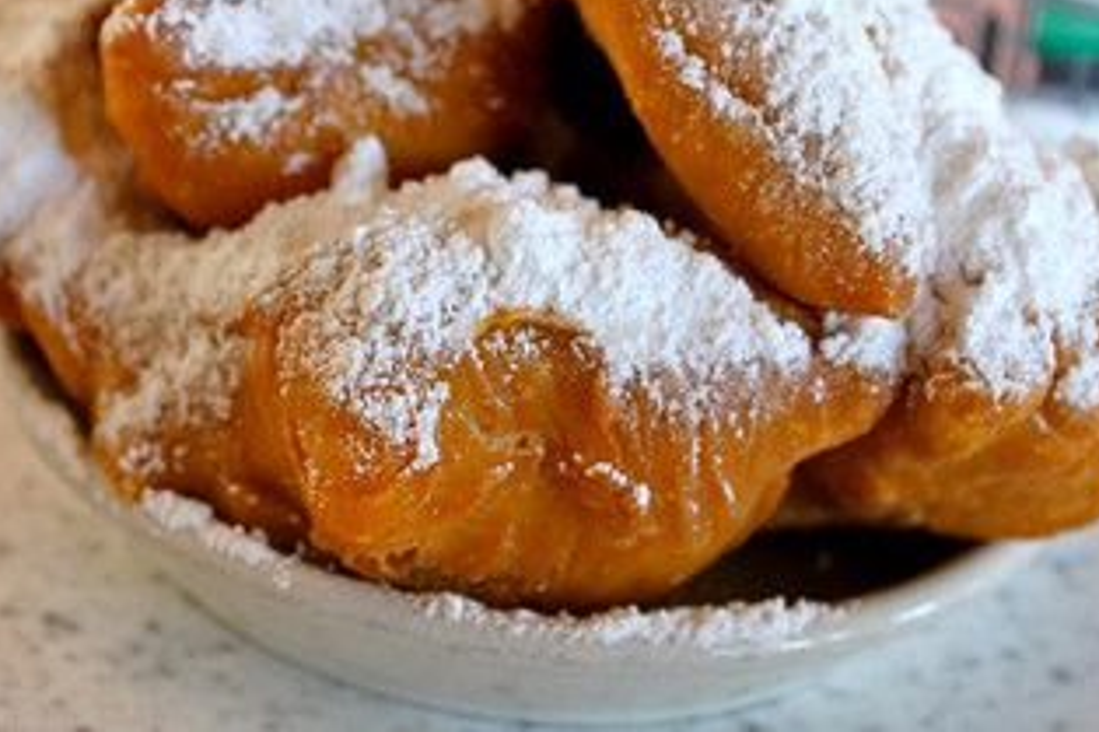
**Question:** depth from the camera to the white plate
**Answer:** 0.320 meters.

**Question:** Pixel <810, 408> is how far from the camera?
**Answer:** 0.324 meters.

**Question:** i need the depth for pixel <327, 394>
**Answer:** 0.310 meters.

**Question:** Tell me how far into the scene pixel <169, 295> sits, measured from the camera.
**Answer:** 0.343 meters.

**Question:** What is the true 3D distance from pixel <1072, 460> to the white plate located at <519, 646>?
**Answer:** 0.078 meters.

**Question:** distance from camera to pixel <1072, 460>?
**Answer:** 0.338 meters.

